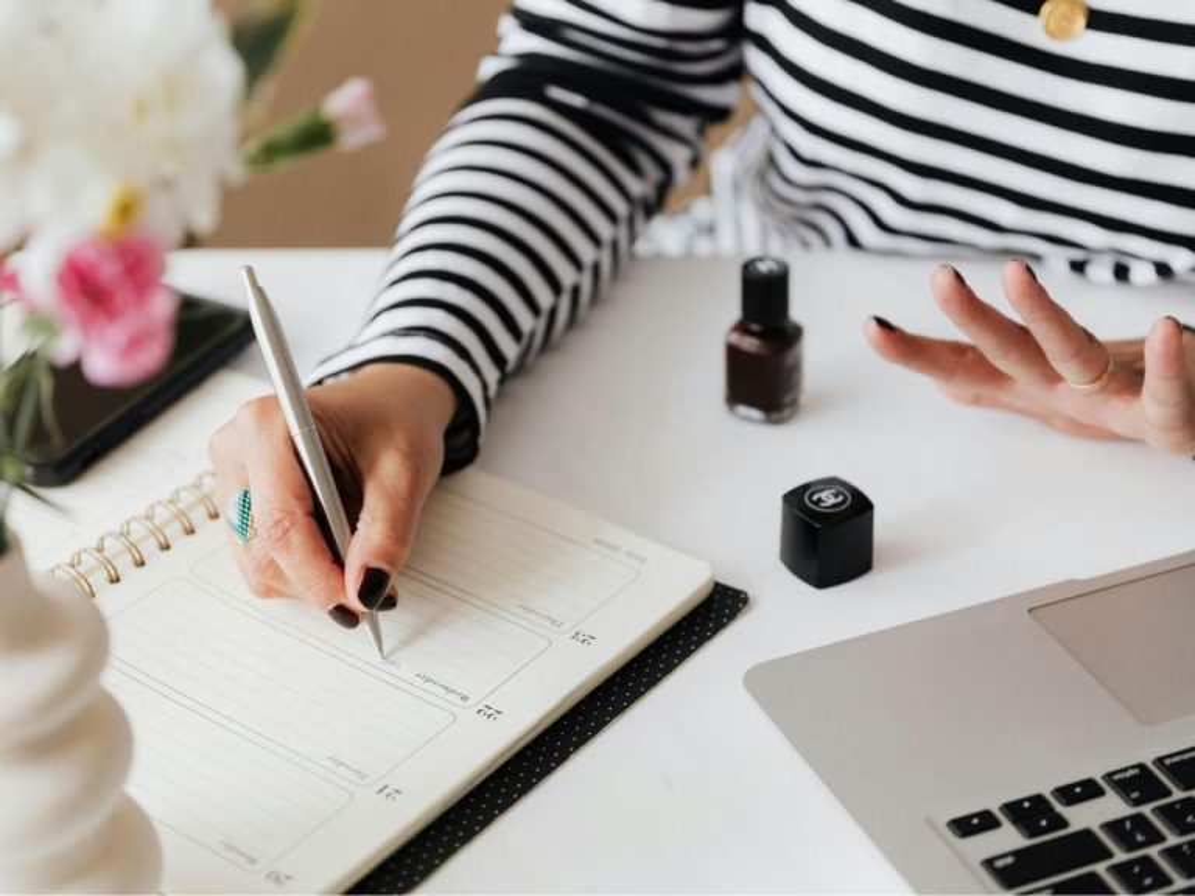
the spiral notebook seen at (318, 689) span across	7 inches
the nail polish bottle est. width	1 inch
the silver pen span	5 inches
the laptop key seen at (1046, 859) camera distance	24 inches
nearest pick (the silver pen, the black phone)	the silver pen
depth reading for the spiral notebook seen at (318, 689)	28 inches
